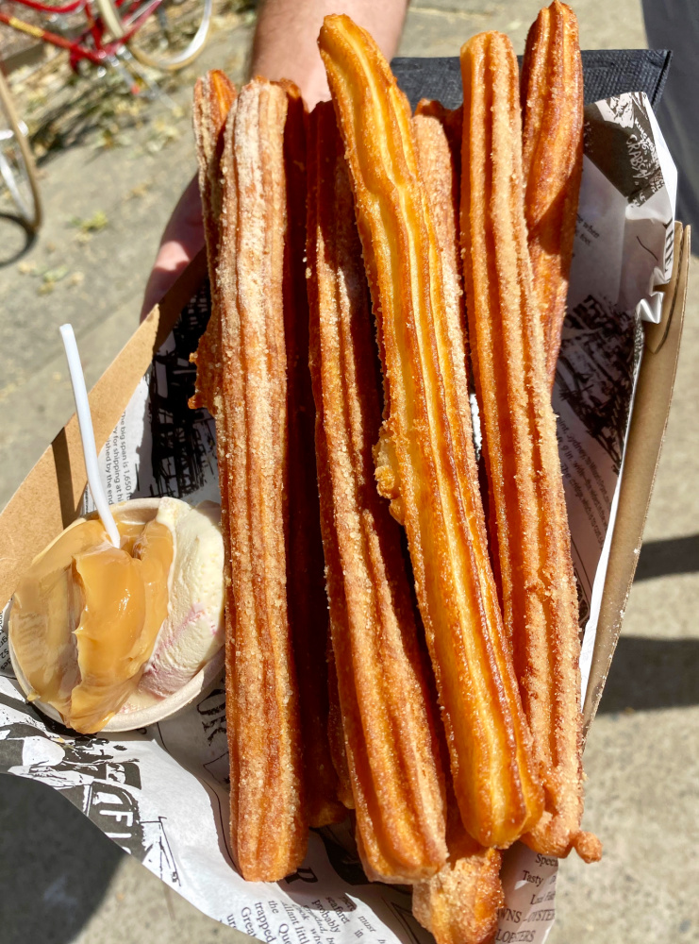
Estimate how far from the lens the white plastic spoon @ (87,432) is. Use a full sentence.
The camera is separated from the white plastic spoon @ (87,432) by 0.341 m.
